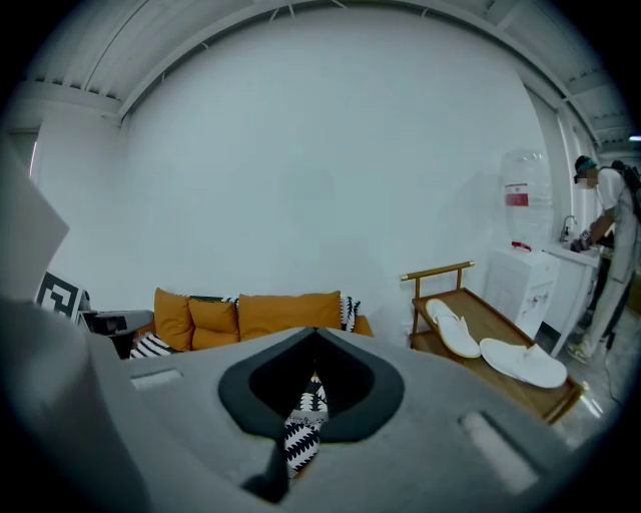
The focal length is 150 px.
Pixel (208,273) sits 810 mm from the camera.
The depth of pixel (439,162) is 544 mm.
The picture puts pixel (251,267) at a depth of 761 mm.
